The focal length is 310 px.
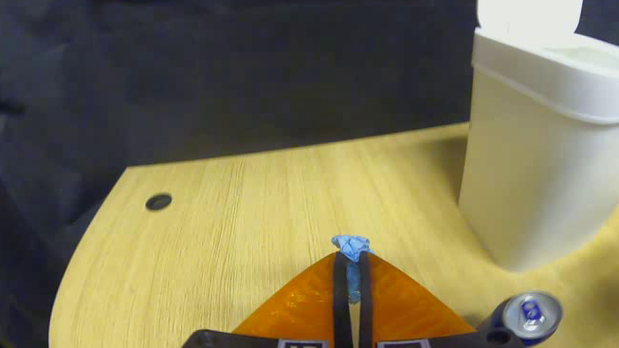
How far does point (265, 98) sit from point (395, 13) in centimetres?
25.2

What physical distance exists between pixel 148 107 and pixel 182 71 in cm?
9.7

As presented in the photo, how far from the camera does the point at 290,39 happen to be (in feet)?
1.281

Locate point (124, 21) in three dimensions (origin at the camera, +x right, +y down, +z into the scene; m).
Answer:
(-0.296, -0.242, 0.345)

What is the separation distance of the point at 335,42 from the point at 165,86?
0.911 ft

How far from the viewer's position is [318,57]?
0.415 metres

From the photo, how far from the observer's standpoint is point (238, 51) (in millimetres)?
399

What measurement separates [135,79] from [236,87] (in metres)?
0.175

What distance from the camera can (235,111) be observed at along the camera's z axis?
0.471 m

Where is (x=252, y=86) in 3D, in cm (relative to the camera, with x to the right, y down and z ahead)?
(-9.0, -14.8, 44.1)

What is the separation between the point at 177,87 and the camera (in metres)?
0.429

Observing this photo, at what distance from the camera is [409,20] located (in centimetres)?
39.2

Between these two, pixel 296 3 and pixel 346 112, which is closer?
pixel 296 3

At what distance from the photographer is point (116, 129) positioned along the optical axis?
1.502 ft

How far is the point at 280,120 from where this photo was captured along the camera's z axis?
49.1 centimetres

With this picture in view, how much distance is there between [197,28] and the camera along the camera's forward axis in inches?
14.61

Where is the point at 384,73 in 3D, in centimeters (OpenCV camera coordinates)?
(12.0, -18.3, 45.2)

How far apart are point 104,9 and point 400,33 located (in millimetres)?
481

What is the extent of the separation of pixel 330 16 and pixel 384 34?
0.093 metres
